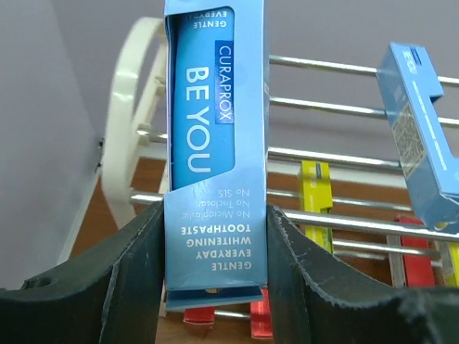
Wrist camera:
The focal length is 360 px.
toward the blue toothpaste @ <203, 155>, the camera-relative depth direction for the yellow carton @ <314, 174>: closer
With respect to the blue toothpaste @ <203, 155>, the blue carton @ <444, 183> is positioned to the right in the frame.
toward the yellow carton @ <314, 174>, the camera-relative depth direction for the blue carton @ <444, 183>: farther
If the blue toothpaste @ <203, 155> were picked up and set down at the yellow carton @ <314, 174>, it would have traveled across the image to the right.
